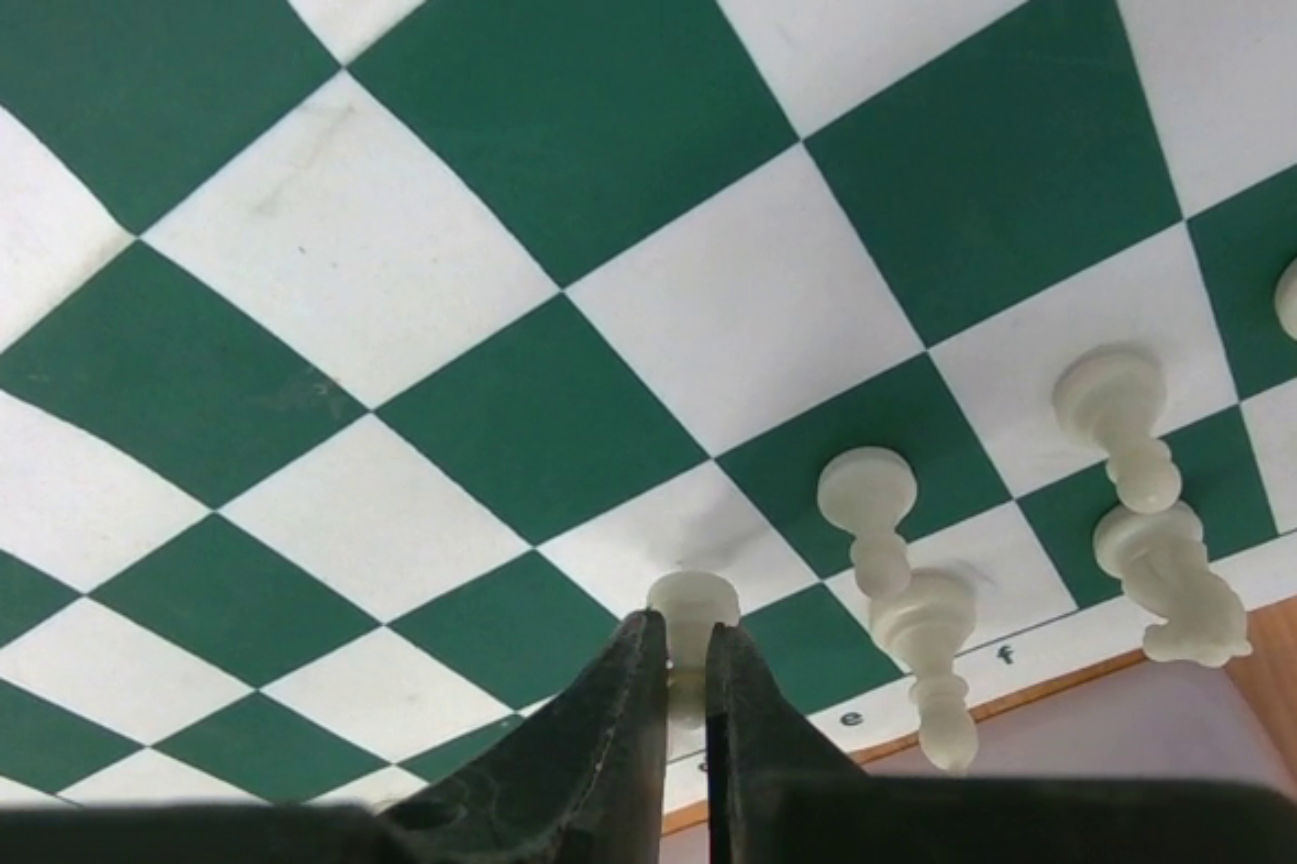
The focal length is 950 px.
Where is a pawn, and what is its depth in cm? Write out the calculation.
Location: (924, 616)
Opposite edges: (921, 570), (924, 752)
Size in pixels = sqrt((924 - 921)^2 + (752 - 570)^2) = 182 px
Real size: about 3.3 cm
Distance = focal length * real size / size in pixels = 950 * 3.3 / 182 = 17.2 cm
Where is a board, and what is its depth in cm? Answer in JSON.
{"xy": [368, 319], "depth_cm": 12.9}
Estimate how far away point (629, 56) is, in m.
0.105
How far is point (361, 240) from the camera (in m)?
0.120
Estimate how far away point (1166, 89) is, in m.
0.110
